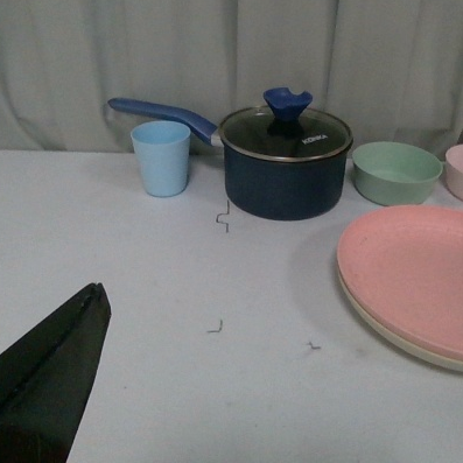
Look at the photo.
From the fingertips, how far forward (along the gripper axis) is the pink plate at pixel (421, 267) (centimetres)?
30.5 centimeters
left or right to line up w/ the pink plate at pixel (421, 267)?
Right
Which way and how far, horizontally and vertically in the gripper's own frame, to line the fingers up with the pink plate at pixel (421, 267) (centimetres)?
17.7 centimeters right, 24.6 centimeters down
